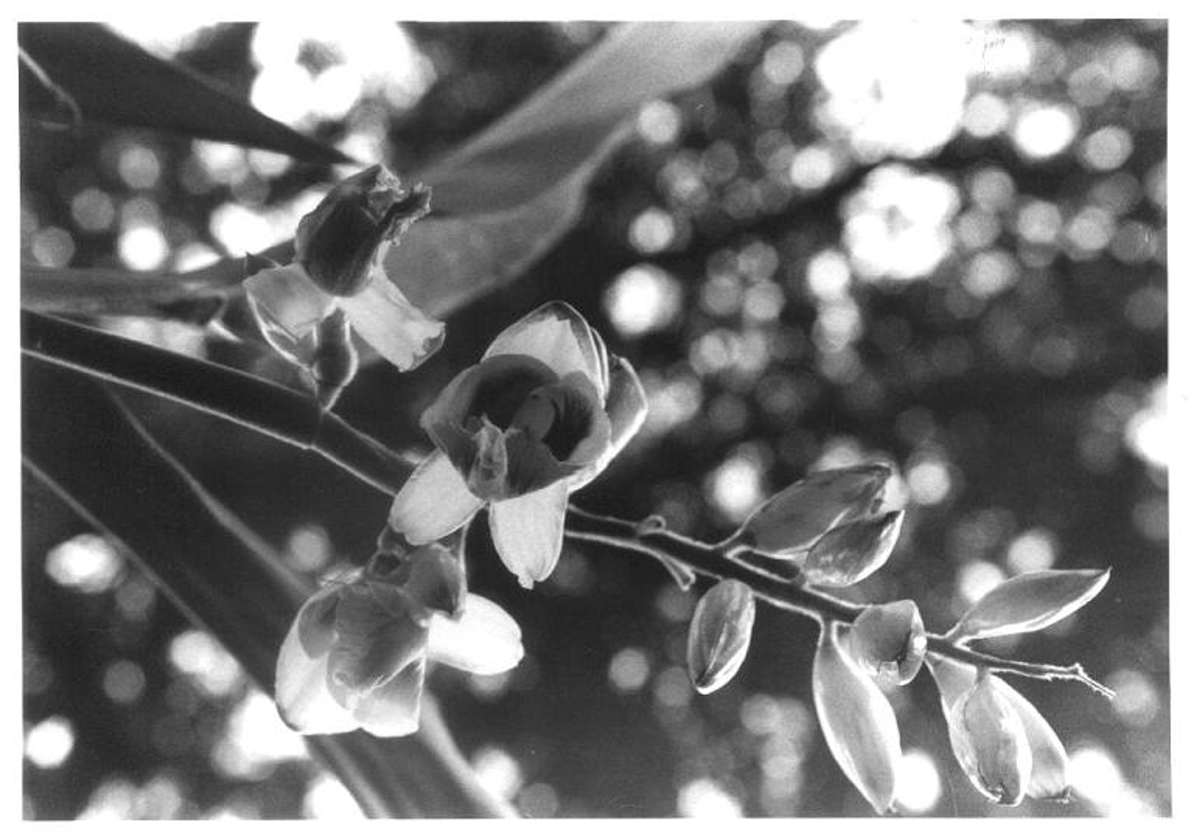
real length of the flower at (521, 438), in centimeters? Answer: Approximately 4.3 centimeters.
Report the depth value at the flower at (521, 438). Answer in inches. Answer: Its depth is about 11.2 inches.
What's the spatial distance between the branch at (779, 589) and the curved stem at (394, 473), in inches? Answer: They're about 2.7 inches apart.
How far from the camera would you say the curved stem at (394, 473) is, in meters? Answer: Looks like 0.299 meters.
